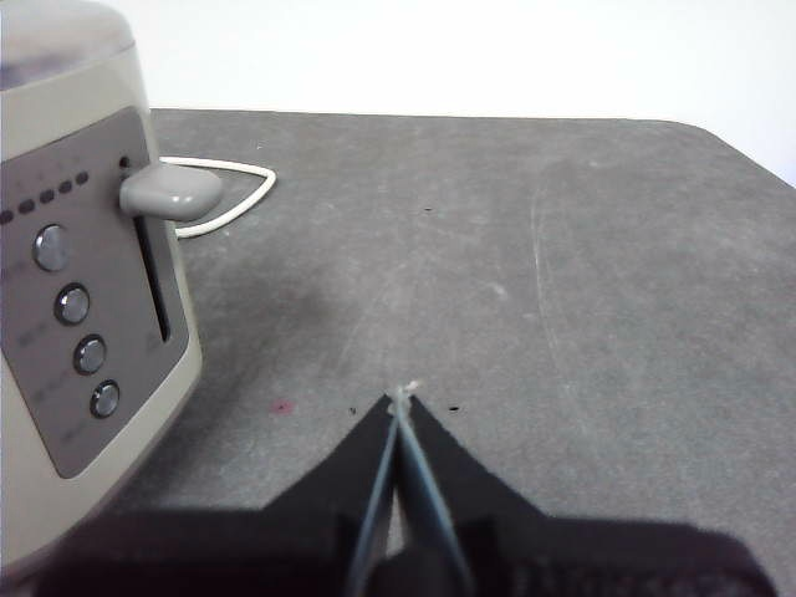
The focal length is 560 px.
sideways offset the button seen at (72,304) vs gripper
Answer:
About 4.2 inches left, I think.
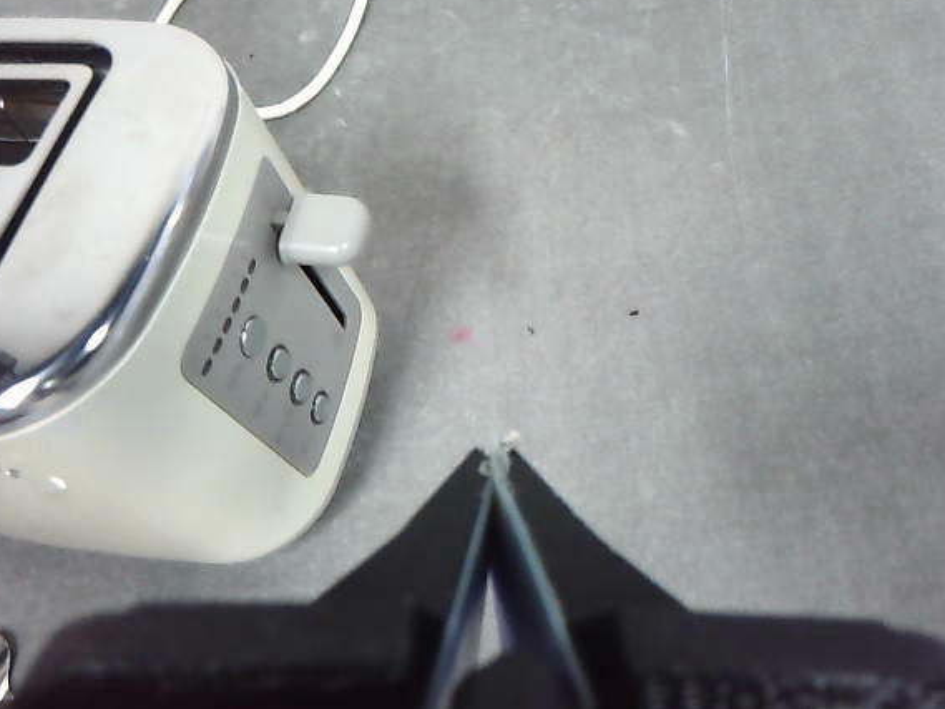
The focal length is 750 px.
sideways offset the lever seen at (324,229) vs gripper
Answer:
About 2.5 inches left, I think.
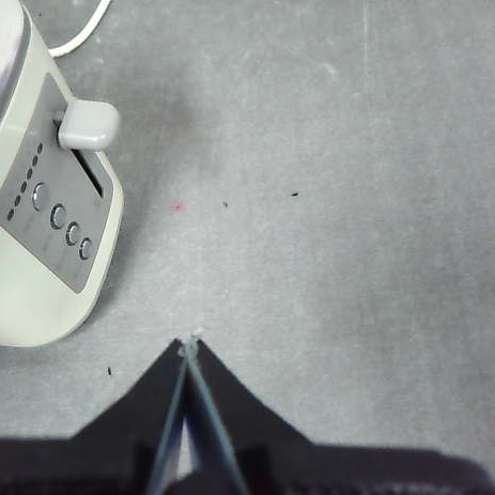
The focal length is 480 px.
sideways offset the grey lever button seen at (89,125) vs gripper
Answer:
About 2.1 inches left, I think.
